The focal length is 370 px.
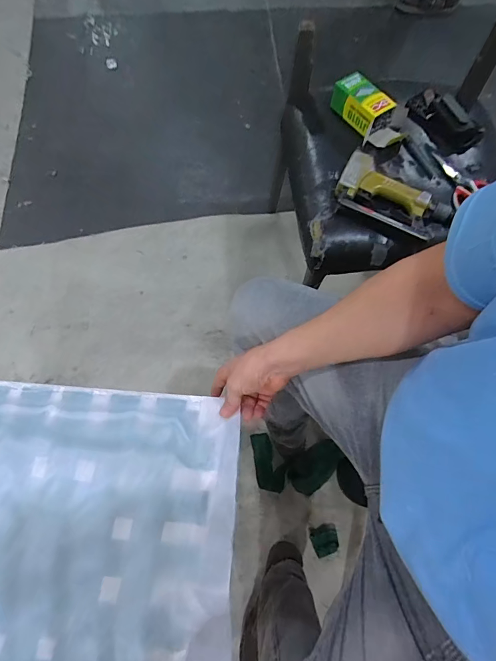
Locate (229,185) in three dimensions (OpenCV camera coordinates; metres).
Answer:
(-0.062, -0.507, 1.343)

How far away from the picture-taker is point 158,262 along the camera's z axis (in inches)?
47.72

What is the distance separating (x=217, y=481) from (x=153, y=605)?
0.176 metres

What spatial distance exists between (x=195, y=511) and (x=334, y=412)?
0.811 feet

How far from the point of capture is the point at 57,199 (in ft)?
4.381

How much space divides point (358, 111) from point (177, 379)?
76.5 centimetres

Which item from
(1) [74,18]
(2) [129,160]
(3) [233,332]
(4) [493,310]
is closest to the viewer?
(4) [493,310]

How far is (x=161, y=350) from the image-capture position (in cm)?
108.5

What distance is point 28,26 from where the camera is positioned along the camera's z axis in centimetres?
172.3

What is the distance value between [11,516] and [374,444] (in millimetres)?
530

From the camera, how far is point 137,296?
1160 millimetres

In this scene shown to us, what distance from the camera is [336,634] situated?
432 mm

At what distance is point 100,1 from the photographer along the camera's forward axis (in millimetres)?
1792

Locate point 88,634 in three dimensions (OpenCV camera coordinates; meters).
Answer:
(-0.210, 0.403, 0.483)

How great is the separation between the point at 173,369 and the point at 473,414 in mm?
870

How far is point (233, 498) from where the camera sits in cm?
53.0

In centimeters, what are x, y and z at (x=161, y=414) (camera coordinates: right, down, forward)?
(-13.6, 13.6, 59.3)

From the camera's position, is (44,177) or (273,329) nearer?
(273,329)

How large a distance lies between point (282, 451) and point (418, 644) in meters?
0.576

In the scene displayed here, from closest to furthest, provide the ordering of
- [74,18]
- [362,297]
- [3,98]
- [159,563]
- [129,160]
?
[362,297] → [159,563] → [129,160] → [3,98] → [74,18]

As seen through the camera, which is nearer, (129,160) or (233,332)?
(233,332)

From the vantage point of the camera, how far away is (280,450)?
0.950 m

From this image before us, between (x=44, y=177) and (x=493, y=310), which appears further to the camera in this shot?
(x=44, y=177)
